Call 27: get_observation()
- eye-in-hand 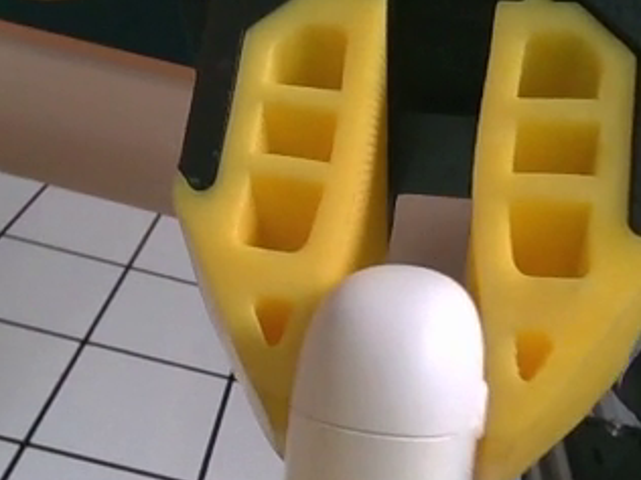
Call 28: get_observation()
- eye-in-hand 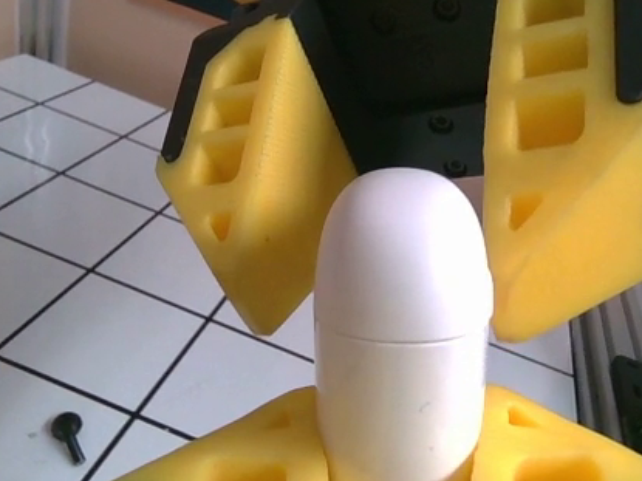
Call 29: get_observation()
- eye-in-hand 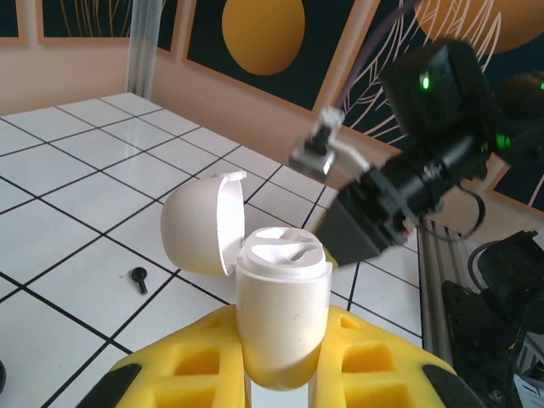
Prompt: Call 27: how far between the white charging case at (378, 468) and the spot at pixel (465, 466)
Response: 1.1 centimeters

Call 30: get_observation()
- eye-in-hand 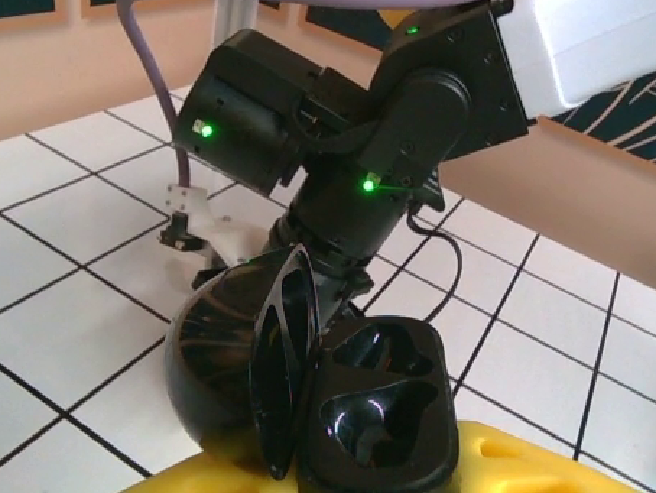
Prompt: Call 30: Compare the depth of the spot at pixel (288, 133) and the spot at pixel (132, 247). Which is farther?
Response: the spot at pixel (132, 247)

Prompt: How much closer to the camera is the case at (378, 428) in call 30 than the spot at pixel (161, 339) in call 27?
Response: 46.6 centimeters

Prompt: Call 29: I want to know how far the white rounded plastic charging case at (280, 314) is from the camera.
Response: 6.6 centimeters

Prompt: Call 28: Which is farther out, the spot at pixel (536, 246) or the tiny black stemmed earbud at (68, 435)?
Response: the tiny black stemmed earbud at (68, 435)

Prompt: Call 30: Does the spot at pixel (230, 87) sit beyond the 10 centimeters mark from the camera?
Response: yes

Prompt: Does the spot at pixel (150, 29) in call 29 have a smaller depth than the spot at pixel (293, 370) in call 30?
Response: no

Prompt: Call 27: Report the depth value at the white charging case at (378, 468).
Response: 8.3 centimeters

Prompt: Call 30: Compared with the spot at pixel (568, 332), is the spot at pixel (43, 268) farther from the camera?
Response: no

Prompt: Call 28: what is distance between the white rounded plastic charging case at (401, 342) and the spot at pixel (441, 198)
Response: 1.7 centimeters

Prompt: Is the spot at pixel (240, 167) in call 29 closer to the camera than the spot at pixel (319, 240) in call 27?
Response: no

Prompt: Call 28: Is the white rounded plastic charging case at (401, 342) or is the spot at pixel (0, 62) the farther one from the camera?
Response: the spot at pixel (0, 62)

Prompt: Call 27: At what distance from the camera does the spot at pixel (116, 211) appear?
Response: 68.2 centimeters

